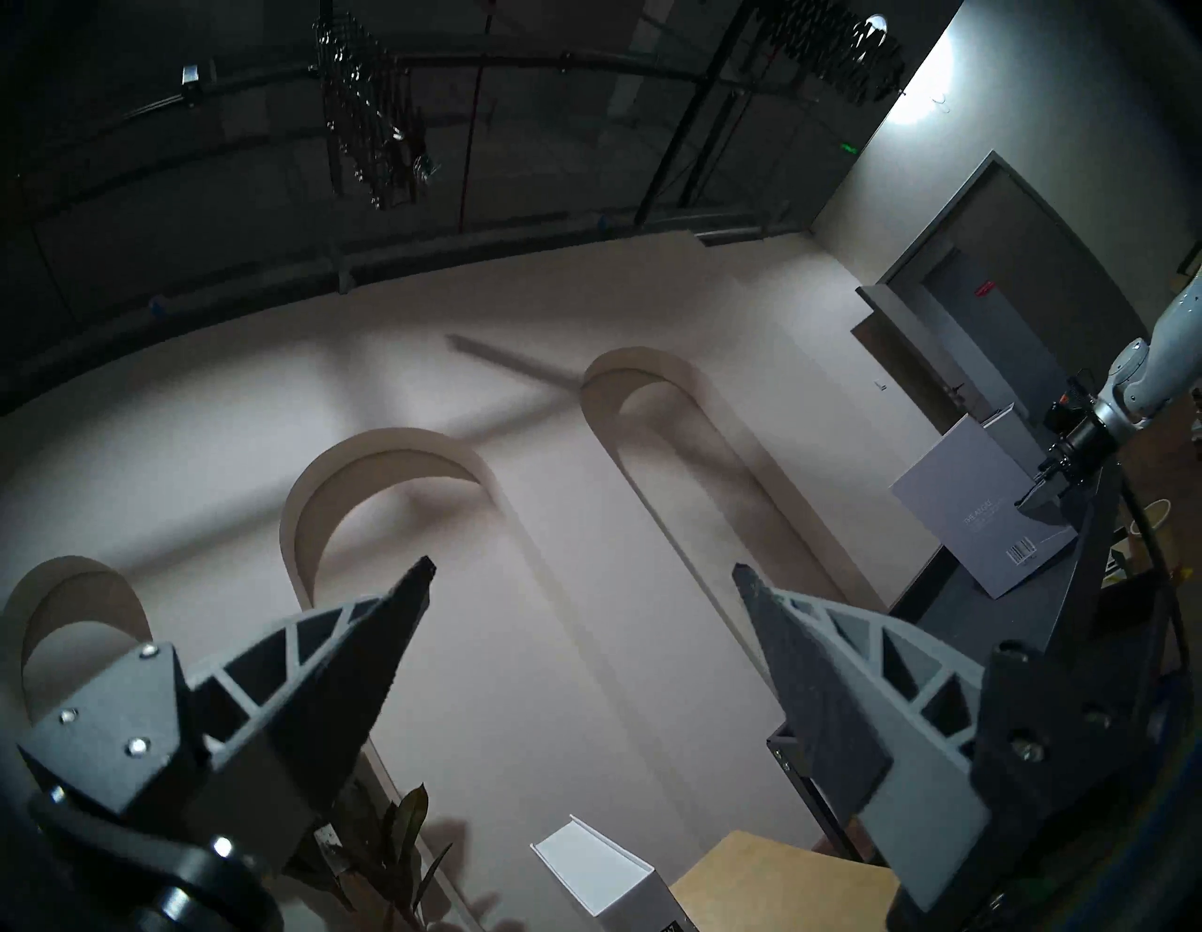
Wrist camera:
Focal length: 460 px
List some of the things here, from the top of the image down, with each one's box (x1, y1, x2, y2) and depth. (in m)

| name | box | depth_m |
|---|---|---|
| green potted plant | [285, 777, 451, 932] | 1.034 |
| white box | [531, 816, 697, 932] | 0.204 |

